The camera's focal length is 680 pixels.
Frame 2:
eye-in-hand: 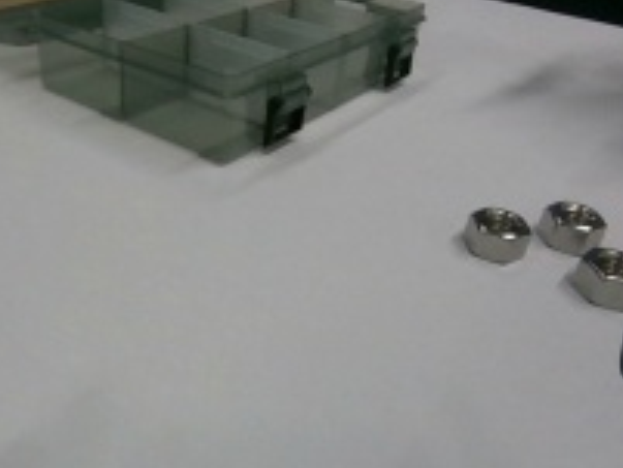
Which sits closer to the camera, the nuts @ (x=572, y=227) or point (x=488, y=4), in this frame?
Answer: The nuts @ (x=572, y=227)
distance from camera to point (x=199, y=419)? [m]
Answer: 0.177 metres
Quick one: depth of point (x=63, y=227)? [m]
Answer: 0.241 metres
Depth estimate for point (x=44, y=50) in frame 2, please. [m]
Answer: 0.333 metres
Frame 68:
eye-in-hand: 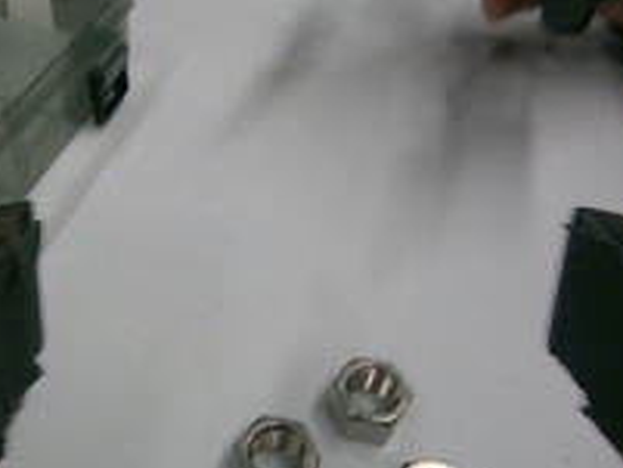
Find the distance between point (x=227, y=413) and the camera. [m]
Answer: 0.194 metres
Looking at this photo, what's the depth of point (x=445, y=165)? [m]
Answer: 0.288 metres
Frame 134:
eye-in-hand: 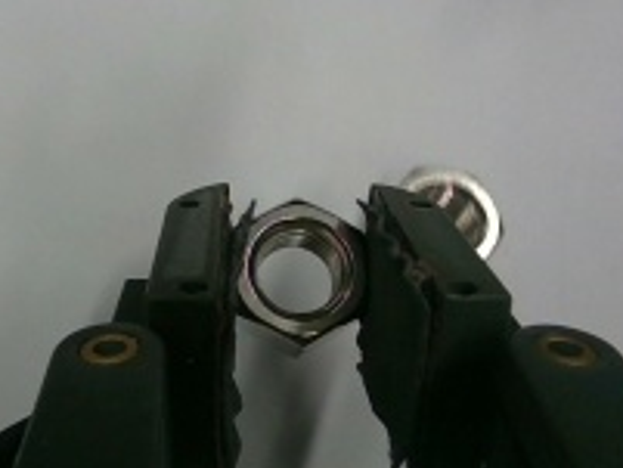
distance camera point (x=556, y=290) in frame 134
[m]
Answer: 0.138 metres
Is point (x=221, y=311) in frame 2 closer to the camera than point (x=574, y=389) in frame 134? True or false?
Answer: False
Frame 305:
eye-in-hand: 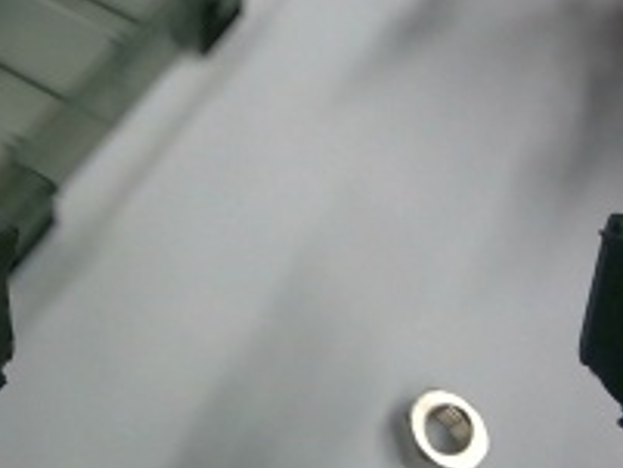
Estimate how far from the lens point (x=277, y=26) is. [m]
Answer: 0.271 metres
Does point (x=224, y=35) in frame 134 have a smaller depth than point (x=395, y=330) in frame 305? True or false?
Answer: True
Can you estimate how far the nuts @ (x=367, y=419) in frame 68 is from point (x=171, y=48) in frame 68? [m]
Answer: 0.211 metres
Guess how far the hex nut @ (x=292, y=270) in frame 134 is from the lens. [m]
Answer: 0.123 metres
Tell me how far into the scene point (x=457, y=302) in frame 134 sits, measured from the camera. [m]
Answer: 0.076 metres
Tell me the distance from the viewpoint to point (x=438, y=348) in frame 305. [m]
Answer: 0.214 metres
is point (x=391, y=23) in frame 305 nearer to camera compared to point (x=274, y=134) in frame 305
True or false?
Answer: False
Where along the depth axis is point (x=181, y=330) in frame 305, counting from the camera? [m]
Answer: 0.196 metres
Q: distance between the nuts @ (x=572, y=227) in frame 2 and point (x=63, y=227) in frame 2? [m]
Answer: 0.193 metres
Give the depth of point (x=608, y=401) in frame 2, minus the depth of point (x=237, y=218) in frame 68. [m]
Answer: -0.042 metres
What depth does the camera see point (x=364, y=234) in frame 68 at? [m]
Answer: 0.253 metres
